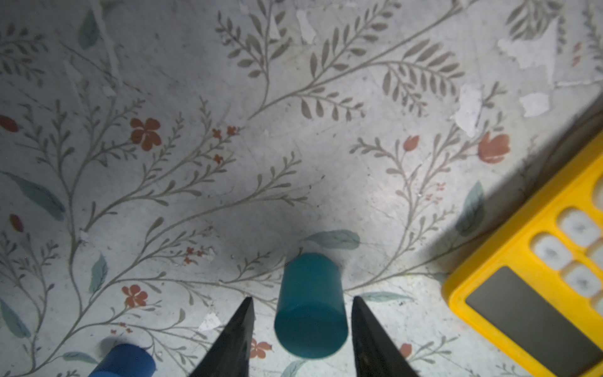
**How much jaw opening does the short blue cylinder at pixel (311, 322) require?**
2.6 centimeters

